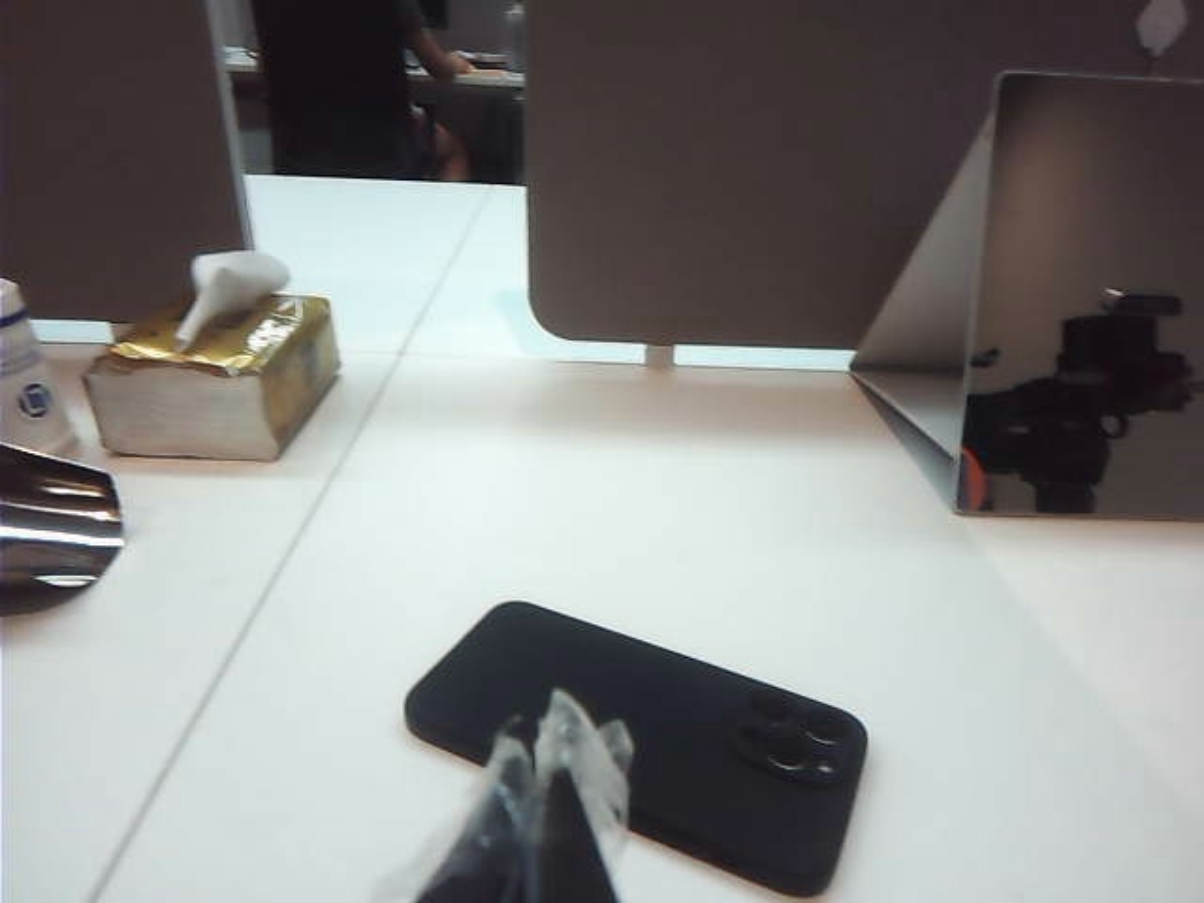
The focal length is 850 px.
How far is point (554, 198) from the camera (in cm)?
59.2
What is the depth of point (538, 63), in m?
0.552
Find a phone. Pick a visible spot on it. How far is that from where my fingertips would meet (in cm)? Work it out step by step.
Where the fingertips would meet: at (534, 796), depth ~ 9.5 cm
Phone: at (745, 766), depth ~ 30.0 cm
Forward = object depth - fingertip depth = 30.0 - 9.5 = 20.5 cm
Right of the fingertips ~ 5.4 cm
Down from the fingertips ~ 7.2 cm
Total distance = sqrt(forward**2 + right**2 + down**2) = sqrt(20.5**2 + 5.4**2 + 7.2**2) = 22.4 cm
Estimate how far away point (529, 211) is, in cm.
59.9
